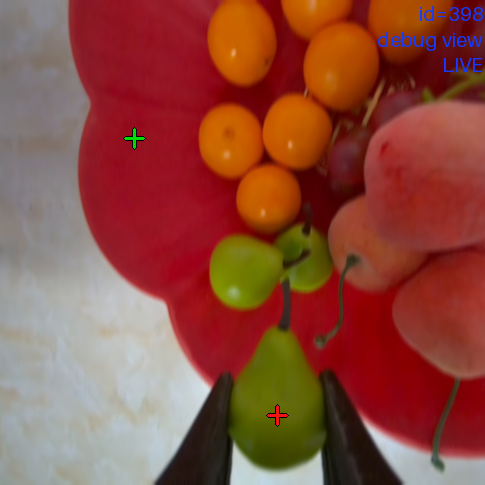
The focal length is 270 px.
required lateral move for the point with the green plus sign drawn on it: left
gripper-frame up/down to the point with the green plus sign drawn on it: up: 7 cm
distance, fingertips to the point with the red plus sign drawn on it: 2 cm
